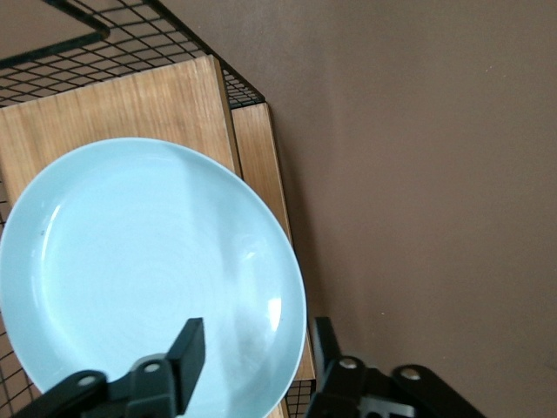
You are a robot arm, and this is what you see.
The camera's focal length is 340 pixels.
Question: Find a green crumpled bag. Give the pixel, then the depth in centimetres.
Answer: This photo doesn't show any green crumpled bag.

Question: Do you have the plate in sight?
Answer: Yes

Question: Which is the far one, the surface at (x=198, y=284) or the surface at (x=264, y=34)? Reply in plain English.
Answer: The more distant is the surface at (x=264, y=34).

